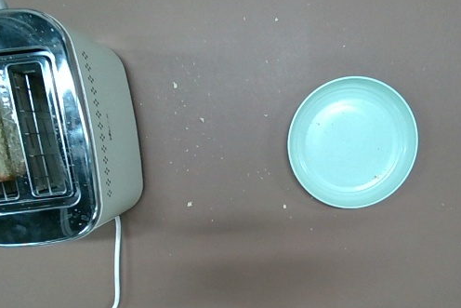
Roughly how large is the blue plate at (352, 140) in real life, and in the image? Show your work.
True size ≈ 19.8 cm
Opposite edges: (353, 76), (353, 207)
Size in pixels = 207 - 76 = 131 px
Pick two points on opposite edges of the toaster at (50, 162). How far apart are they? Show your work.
True size ≈ 23.9 cm
Opposite edges: (50, 16), (50, 243)
Size in pixels = 243 - 16 = 227 px
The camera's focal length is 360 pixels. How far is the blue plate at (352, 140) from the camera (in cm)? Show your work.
Depth = focal length · true size / size in pixels = 360 · 19.8 / 131 = 54.4 cm
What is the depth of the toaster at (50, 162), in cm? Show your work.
Depth = focal length · true size / size in pixels = 360 · 23.9 / 227 = 37.9 cm
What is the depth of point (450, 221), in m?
0.586
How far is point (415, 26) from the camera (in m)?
0.539
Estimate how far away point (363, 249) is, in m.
0.590
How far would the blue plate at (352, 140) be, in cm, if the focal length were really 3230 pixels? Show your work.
Depth = focal length · true size / size in pixels = 3230 · 19.8 / 131 = 488.2 cm
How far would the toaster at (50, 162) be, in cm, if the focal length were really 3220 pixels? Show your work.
Depth = focal length · true size / size in pixels = 3220 · 23.9 / 227 = 339.0 cm
